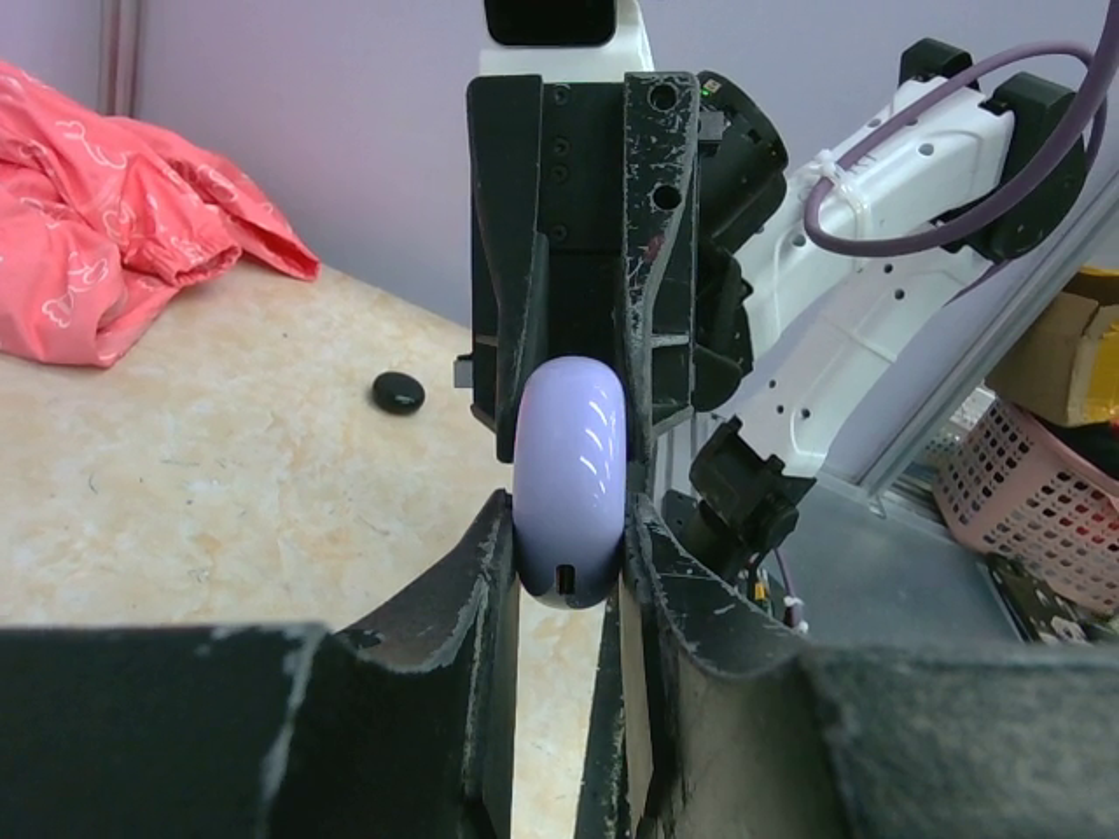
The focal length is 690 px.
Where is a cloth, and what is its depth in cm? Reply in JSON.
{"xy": [123, 217], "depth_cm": 59.9}
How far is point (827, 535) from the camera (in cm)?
76.2
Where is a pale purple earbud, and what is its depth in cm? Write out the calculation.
Location: (569, 450)
Endpoints: (569, 357), (569, 607)
Size in the image = 607 − 357 = 250 px
Actual size ≈ 4.5 cm
Distance = focal length × actual size / size in the image = 690 × 4.5 / 250 = 12.4 cm
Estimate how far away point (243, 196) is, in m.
0.687
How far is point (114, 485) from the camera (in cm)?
44.6
